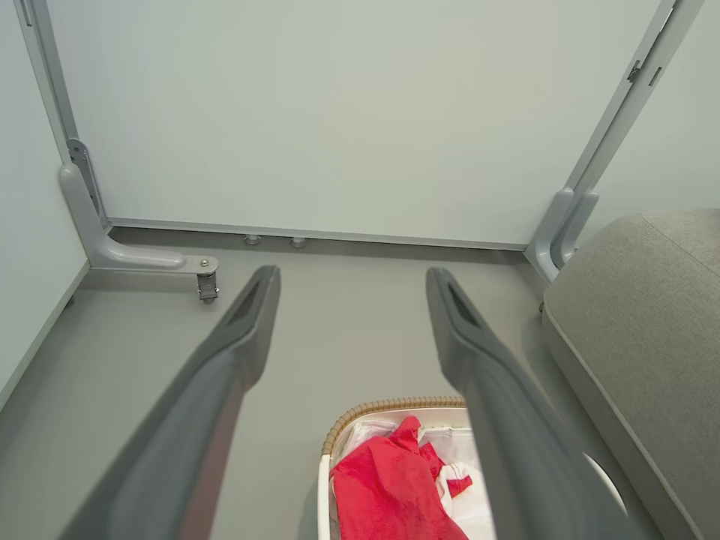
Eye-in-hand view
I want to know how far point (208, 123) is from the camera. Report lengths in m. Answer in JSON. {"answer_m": 0.657}
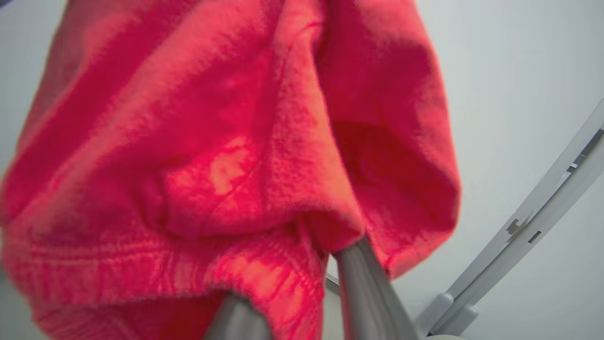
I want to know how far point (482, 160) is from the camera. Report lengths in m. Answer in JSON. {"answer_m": 0.529}
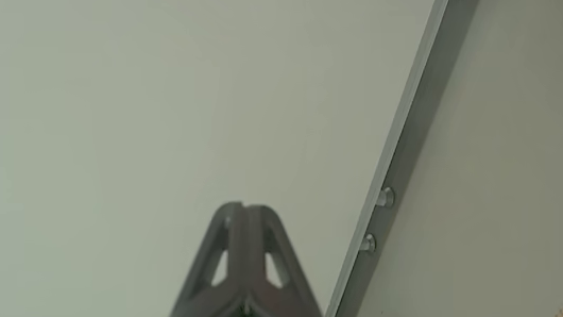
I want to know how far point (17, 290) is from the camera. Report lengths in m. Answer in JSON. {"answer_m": 0.820}
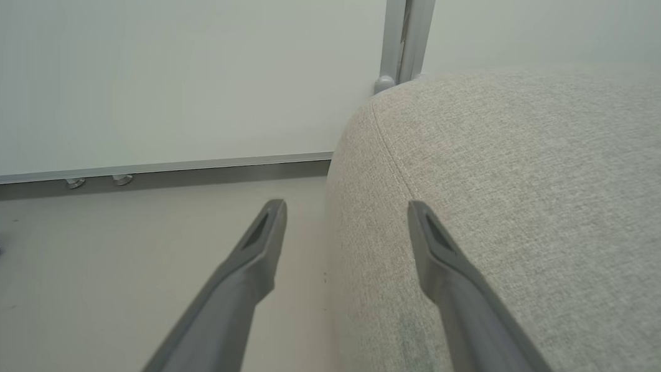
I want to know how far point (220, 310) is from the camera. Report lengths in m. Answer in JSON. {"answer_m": 0.067}
